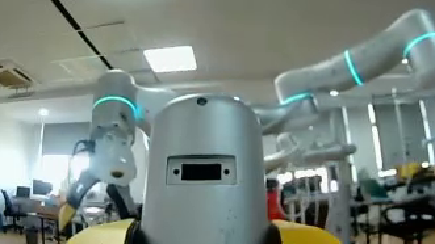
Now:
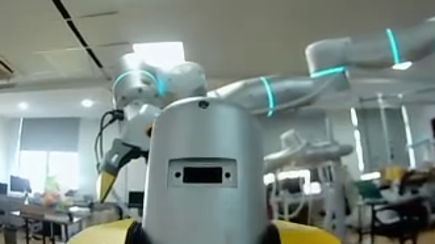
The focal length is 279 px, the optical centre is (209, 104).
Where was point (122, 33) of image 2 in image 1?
[132, 40]
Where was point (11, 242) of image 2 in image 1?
[32, 242]
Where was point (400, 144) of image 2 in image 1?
[416, 141]
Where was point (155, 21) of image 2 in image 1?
[163, 28]
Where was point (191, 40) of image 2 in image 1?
[199, 43]
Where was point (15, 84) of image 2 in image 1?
[34, 92]
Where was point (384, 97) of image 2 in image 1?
[398, 93]
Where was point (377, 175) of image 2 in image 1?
[393, 172]
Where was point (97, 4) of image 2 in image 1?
[105, 15]
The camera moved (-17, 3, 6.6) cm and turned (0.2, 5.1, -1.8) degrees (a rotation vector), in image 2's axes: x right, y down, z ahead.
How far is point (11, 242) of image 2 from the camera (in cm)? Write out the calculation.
Match in image 1: (32, 242)
Lens distortion: too large to triangulate
Depth by eye ≈ 310.0 cm
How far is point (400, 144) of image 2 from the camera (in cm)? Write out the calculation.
Match in image 1: (416, 141)
Lens distortion: too large to triangulate
Depth by eye ≈ 414.1 cm
